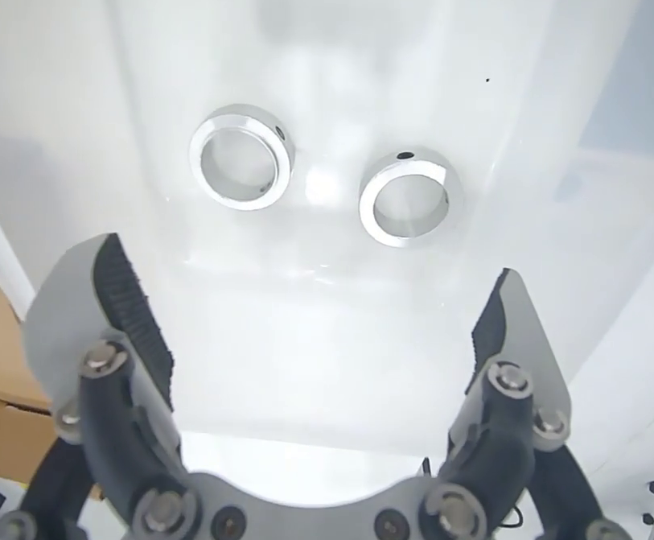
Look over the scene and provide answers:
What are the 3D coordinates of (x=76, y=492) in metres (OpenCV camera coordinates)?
(-0.048, 0.043, 0.071)

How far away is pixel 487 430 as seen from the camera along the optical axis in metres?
0.08

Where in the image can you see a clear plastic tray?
(323, 29)

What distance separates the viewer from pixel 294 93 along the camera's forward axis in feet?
0.55

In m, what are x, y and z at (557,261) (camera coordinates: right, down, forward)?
(0.130, -0.005, 0.220)

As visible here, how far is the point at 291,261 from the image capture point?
0.744 feet

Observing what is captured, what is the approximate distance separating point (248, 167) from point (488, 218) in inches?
4.96

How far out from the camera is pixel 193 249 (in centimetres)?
22.8

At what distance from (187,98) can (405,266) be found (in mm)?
144

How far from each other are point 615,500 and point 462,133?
3025 mm

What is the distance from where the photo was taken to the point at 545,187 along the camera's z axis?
0.19m

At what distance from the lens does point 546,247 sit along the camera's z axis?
21.3cm

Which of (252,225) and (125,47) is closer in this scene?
(125,47)

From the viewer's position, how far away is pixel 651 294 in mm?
1228

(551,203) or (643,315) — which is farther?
(643,315)

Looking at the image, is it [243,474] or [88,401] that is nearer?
[88,401]

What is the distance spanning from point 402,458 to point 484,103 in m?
0.33

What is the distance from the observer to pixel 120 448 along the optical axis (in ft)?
0.21
